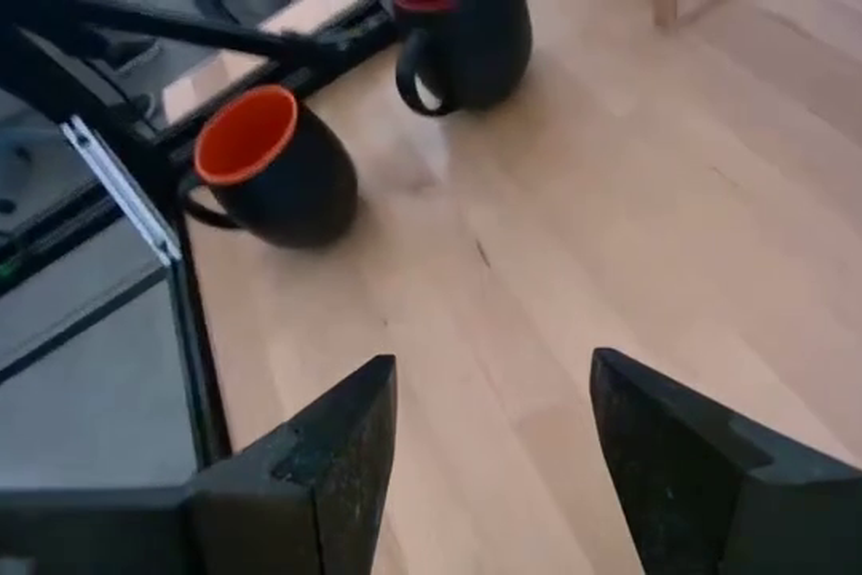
Question: Were the handle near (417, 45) and the black mug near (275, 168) swapped, would the camera then see the black mug to the right or left of the handle?
Answer: right

Question: Which horizontal direction in the camera image points from the handle toward the black mug: right or left?
Answer: left

